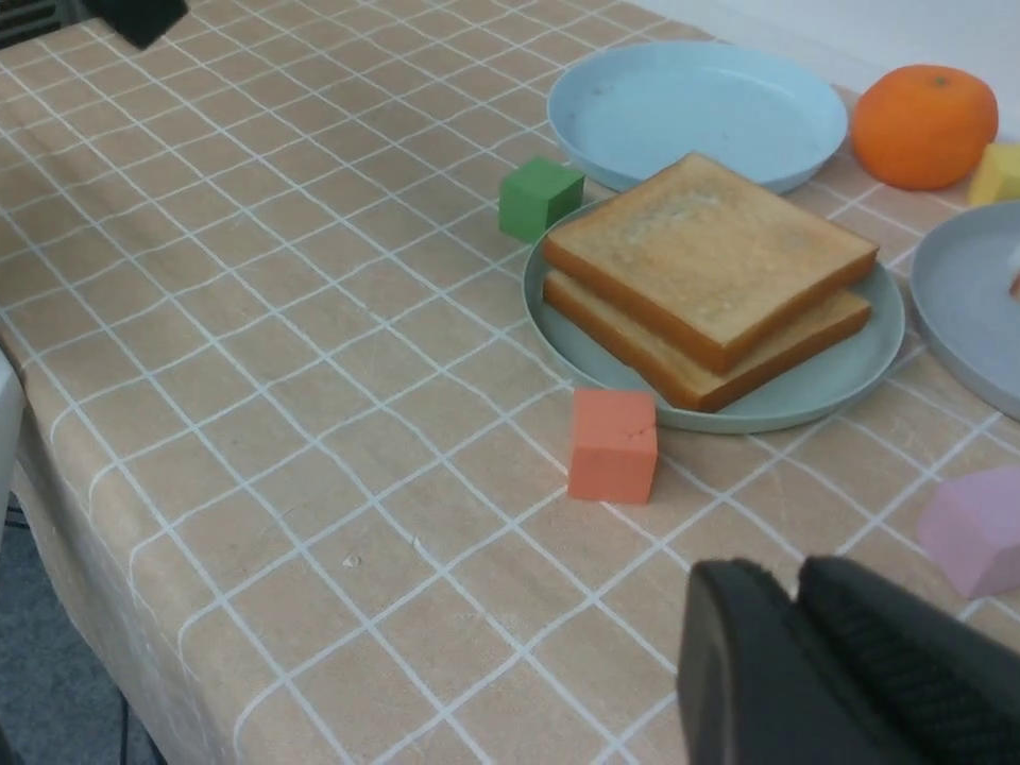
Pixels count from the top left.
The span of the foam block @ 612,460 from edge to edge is 3.5 centimetres.
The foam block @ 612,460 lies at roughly 40.7 centimetres from the camera.
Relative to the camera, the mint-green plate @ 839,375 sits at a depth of 46.8 centimetres.
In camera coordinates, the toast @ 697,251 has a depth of 47.6 centimetres.
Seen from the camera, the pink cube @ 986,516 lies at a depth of 36.8 centimetres.
